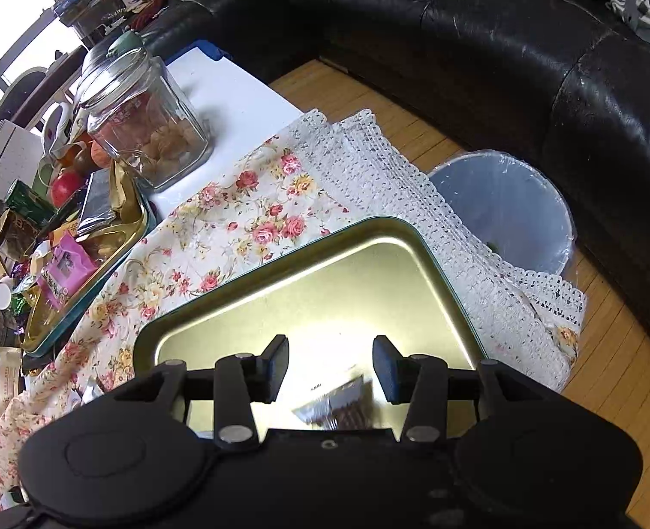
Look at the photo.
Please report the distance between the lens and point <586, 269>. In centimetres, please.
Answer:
Looks like 50.4 centimetres.
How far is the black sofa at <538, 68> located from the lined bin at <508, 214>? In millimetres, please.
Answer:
They're about 226 millimetres apart.
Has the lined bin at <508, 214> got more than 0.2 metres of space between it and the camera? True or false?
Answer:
true
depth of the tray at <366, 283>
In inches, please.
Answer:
Somewhere near 11.5 inches.
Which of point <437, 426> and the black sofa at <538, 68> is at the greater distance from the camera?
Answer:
I think the black sofa at <538, 68>.
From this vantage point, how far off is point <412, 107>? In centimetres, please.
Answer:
The camera is 77.5 centimetres from point <412, 107>.
